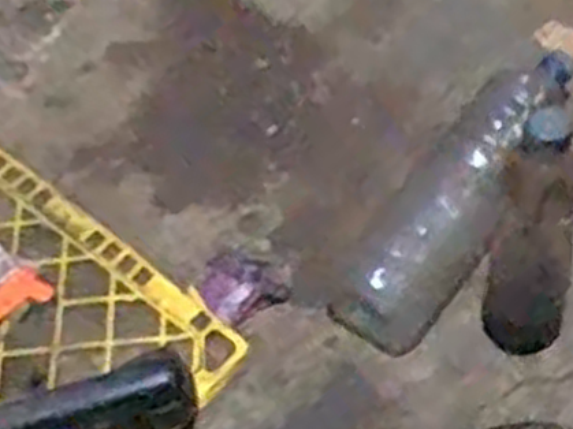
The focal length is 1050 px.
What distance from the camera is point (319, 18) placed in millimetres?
1076

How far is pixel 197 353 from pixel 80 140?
27.5 cm

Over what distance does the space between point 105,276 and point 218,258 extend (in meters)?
0.096

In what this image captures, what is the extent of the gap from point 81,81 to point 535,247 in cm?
52.8

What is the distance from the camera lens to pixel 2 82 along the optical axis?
1087 mm

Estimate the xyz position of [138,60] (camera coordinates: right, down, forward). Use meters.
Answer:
(-0.140, -0.150, 1.098)

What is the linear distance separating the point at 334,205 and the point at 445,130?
12.0cm

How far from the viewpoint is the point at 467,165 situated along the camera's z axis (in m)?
0.883

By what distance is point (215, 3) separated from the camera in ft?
3.631

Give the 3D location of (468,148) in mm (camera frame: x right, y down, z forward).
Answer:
(155, -57, 889)

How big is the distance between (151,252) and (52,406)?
0.691 ft

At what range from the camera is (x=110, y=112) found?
106.6cm

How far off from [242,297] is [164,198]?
14.7cm

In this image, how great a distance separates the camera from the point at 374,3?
3.515ft

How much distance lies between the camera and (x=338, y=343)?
0.869 meters

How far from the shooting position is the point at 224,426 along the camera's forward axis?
2.775ft

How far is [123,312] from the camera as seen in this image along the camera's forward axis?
914mm

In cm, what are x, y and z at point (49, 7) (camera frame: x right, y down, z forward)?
(-23.1, -20.7, 114.4)
